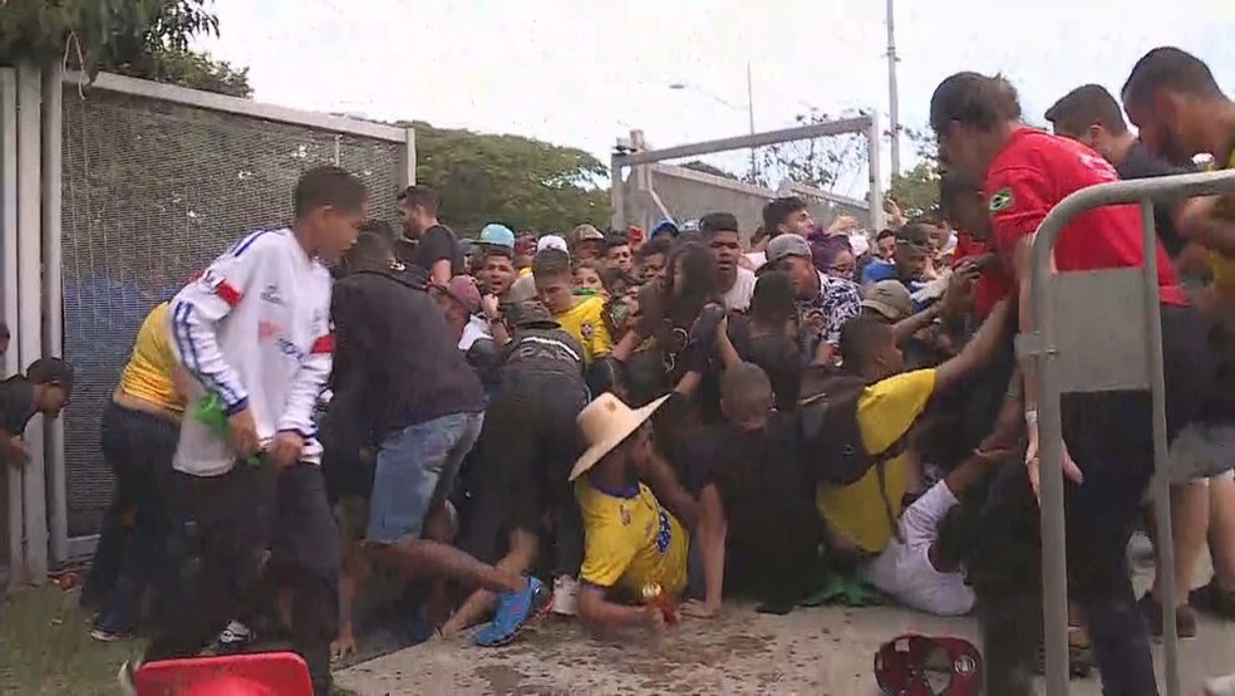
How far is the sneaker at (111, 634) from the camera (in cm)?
558.2
